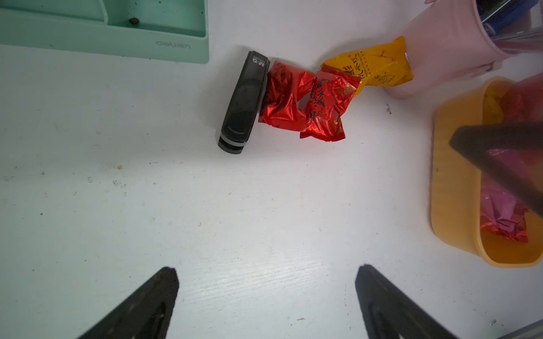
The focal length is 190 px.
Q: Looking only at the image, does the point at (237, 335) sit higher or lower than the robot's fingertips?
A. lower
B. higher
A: A. lower
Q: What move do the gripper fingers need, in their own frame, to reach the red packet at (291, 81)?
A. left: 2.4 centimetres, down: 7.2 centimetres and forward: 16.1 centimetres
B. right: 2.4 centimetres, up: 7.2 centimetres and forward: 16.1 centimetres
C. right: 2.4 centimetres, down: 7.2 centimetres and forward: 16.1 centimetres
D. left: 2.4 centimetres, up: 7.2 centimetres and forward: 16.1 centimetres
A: B. right: 2.4 centimetres, up: 7.2 centimetres and forward: 16.1 centimetres
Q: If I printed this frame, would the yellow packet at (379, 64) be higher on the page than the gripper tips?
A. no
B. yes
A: B. yes
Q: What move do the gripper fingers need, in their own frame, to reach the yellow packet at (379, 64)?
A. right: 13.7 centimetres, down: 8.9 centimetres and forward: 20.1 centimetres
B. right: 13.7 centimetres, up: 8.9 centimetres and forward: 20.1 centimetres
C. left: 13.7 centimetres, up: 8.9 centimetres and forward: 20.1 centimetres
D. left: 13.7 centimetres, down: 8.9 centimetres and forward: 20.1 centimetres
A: B. right: 13.7 centimetres, up: 8.9 centimetres and forward: 20.1 centimetres
